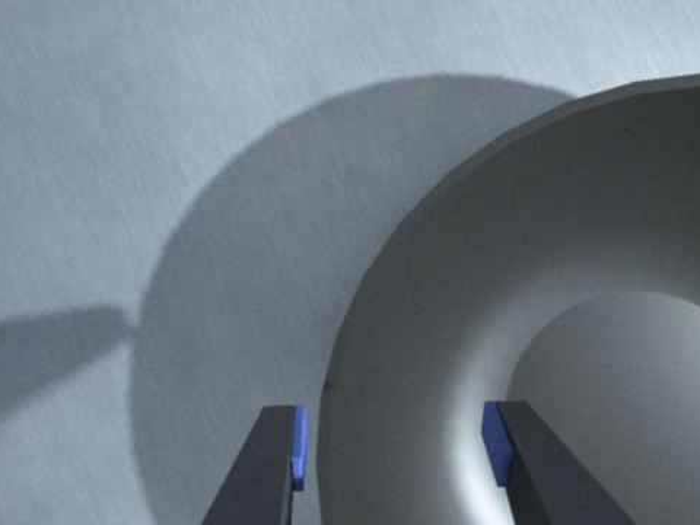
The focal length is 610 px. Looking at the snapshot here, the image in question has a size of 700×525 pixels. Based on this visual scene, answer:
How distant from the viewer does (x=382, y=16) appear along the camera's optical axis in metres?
0.198

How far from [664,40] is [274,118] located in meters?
0.124

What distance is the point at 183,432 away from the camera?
206 millimetres

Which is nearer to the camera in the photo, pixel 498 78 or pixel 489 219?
pixel 489 219

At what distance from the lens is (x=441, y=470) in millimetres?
184

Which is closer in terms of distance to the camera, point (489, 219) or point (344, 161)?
point (489, 219)

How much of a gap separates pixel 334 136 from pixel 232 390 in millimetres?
91

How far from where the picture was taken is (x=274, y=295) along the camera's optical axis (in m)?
0.202

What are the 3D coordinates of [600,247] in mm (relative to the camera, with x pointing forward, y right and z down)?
(184, 75, -5)

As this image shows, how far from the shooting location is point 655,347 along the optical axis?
186 millimetres

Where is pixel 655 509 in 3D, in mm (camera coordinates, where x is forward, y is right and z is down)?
(187, 93, 75)

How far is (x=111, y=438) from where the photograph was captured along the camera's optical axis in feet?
0.682

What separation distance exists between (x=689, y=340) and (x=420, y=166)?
0.318ft

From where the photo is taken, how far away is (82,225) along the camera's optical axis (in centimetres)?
20.8

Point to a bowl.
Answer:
(594,314)

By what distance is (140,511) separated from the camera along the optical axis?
20.7 centimetres

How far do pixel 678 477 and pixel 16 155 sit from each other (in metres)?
0.239
